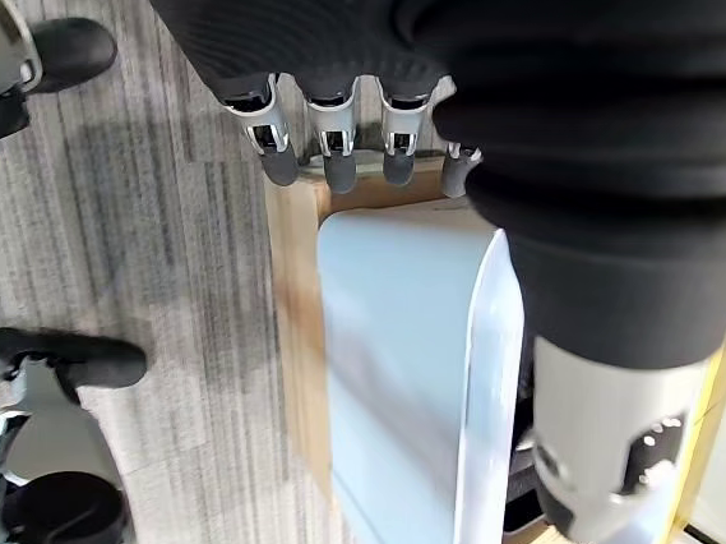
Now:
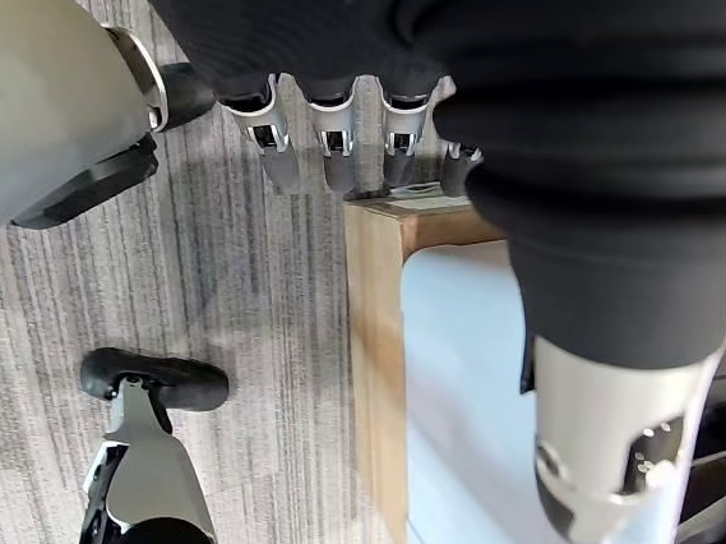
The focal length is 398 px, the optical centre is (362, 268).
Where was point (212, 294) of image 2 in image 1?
[121, 267]
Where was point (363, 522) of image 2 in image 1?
[295, 483]
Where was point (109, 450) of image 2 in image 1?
[8, 420]
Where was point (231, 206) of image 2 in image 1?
[138, 173]
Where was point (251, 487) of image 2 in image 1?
[178, 460]
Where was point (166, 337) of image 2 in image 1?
[72, 314]
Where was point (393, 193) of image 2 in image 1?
[313, 161]
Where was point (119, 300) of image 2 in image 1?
[15, 276]
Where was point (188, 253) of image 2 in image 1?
[92, 224]
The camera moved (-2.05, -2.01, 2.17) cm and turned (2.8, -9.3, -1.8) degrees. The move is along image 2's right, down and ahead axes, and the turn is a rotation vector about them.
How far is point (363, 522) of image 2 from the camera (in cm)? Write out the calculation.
Same point in image 1: (295, 483)
Lens distortion: small
Corrected for the turn = (295, 483) rotated by (-2.8, 9.3, 1.8) degrees = (352, 504)
Parallax in y = 504 - 522 = -18 px
Pixels from centre = 504 - 268 = 236 px
Depth = (focal length * move down - pixels from centre * move ahead) / parallax = (398 * (-2.01) - 236 * 2.17) / (-18) = (-799.98 - 512.12) / (-18) = -1312.1 / (-18) = 72.9 cm
